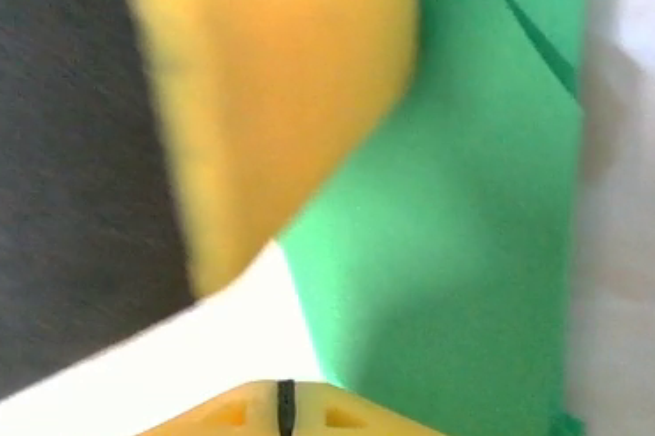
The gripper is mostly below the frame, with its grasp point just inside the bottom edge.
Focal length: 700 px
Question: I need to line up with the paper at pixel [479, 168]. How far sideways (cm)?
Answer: right 2.4

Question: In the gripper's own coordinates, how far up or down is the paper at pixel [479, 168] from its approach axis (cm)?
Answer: up 3.3

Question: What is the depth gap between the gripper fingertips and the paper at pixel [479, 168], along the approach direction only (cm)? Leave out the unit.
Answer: 0.9

